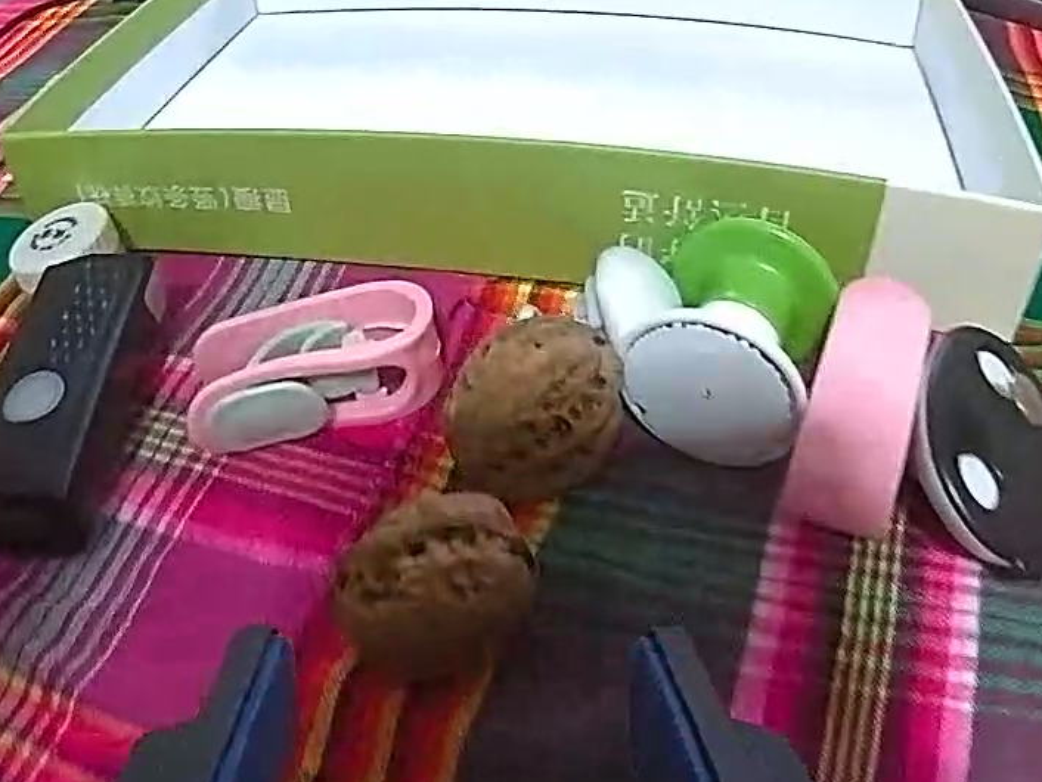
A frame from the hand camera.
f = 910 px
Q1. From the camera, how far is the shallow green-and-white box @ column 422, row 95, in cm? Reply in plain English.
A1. The shallow green-and-white box @ column 422, row 95 is at a depth of 25.6 centimeters.

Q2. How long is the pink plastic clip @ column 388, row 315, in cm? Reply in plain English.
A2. Tip to tip, the pink plastic clip @ column 388, row 315 measures about 4.4 centimeters.

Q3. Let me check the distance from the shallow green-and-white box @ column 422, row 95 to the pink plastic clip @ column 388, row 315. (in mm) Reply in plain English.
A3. The Euclidean distance from the shallow green-and-white box @ column 422, row 95 to the pink plastic clip @ column 388, row 315 measures 110 millimeters.

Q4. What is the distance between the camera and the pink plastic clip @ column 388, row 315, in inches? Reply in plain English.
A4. Along the camera's viewing axis, the pink plastic clip @ column 388, row 315 is 6.9 inches out.

